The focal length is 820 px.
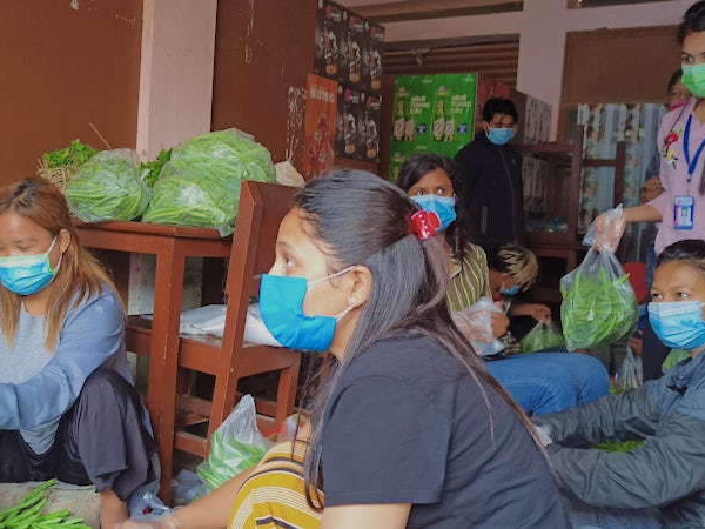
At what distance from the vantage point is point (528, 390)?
2.52 meters

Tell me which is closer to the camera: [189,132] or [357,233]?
[357,233]

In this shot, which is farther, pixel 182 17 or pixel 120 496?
pixel 182 17

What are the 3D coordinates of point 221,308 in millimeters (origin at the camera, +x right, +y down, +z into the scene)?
(-467, 157, 2898)

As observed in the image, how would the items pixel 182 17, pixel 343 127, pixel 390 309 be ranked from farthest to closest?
pixel 343 127
pixel 182 17
pixel 390 309

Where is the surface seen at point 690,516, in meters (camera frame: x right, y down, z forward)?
(0.84, 0.63, 2.08)

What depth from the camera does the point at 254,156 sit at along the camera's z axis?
2.95 metres

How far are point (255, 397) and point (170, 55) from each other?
4.99ft

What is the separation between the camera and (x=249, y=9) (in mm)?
4045

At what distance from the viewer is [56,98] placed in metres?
3.10

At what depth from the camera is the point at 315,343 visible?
4.54 ft

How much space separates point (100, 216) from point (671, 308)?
5.81ft

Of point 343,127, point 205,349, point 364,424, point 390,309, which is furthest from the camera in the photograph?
point 343,127

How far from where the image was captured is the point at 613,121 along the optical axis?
624 cm

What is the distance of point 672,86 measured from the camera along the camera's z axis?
15.6ft

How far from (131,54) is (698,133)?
221cm

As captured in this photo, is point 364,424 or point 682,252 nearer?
point 364,424

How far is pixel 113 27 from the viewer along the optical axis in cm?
331

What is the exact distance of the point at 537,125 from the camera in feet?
20.3

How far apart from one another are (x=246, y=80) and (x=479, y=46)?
326cm

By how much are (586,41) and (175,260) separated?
4.72 metres

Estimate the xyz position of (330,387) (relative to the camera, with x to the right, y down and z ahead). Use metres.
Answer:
(-0.03, 0.19, 1.27)

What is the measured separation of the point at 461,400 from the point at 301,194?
0.44 meters
